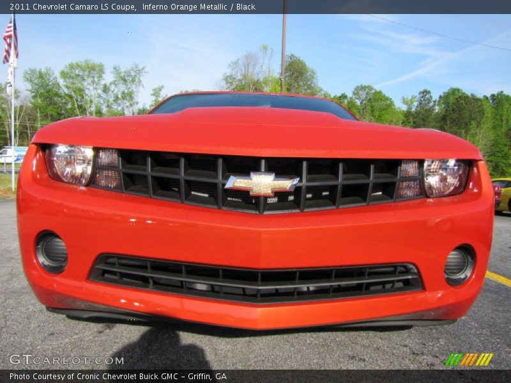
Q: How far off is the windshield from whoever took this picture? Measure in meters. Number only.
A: 2.53
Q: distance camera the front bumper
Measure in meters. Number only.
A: 1.37
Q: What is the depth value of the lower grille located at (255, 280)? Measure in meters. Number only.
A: 1.46
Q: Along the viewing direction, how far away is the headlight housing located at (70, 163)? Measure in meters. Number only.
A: 1.57
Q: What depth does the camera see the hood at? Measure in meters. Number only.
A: 1.43
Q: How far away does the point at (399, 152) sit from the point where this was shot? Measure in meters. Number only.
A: 1.50
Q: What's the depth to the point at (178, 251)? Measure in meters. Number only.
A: 1.40
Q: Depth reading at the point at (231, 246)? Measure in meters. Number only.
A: 1.37
